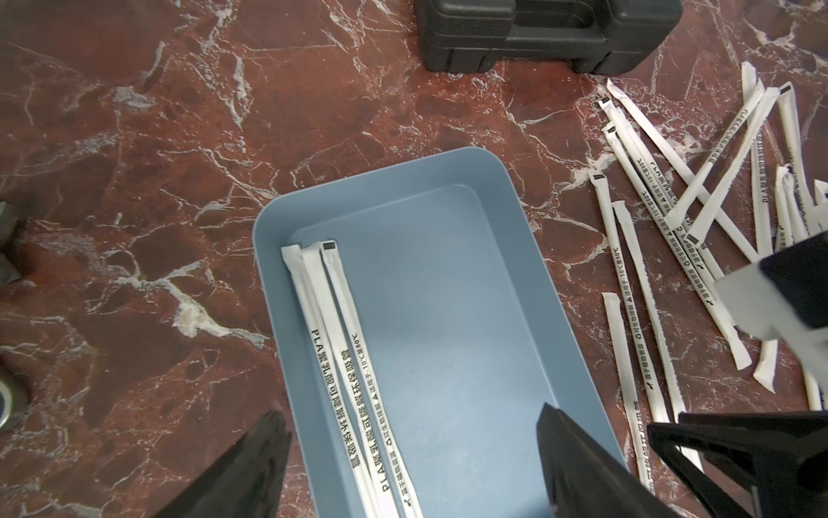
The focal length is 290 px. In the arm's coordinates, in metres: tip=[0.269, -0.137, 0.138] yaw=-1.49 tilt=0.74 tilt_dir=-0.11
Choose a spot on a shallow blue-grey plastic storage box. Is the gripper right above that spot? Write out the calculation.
Shallow blue-grey plastic storage box: pixel (475, 355)
Spot straight below the gripper: (384, 376)
Error right in the picture ≈ 0.069 m
Error up in the picture ≈ 0.013 m
Picture right, in the arm's axes = (cos(yaw), sin(yaw)) = (cos(-1.49), sin(-1.49)) = (0.081, -0.997)
Picture up, in the arm's axes = (-sin(yaw), cos(yaw)) = (0.997, 0.081)
Move = error right · picture right + error up · picture up = 0.069 · (0.081, -0.997) + 0.013 · (0.997, 0.081) = (0.019, -0.068) m
New position = tip + move = (0.269, -0.137) + (0.019, -0.068) = (0.288, -0.205) m
Length of the move = √(0.019² + (-0.068)²) = 0.071 m
Lined up (within 0.02 m)? 0.071 ≥ 0.02, so no
